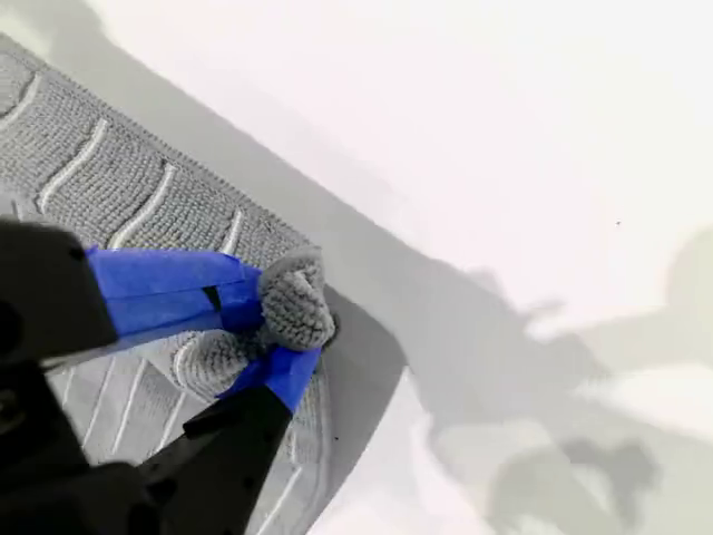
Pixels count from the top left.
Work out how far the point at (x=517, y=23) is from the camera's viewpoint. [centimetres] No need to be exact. Around 15 cm
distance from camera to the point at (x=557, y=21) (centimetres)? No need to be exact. Around 15 cm
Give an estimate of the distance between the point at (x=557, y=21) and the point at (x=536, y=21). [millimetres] Around 6 mm
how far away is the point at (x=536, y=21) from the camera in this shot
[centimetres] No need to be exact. Around 15 cm
